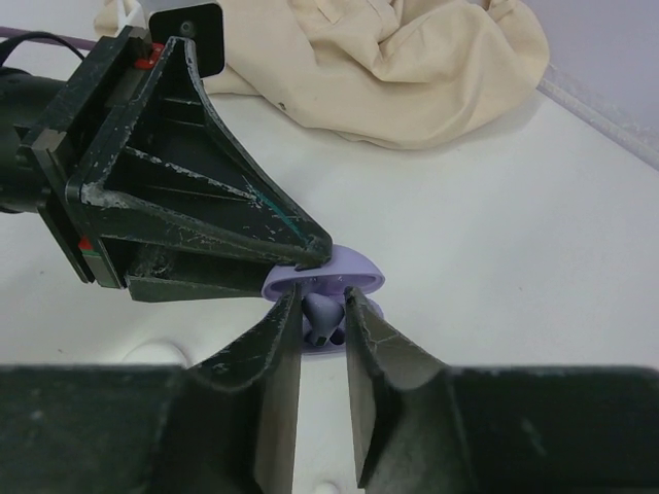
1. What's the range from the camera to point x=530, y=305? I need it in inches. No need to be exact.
14
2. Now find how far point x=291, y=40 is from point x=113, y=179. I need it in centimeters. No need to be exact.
34
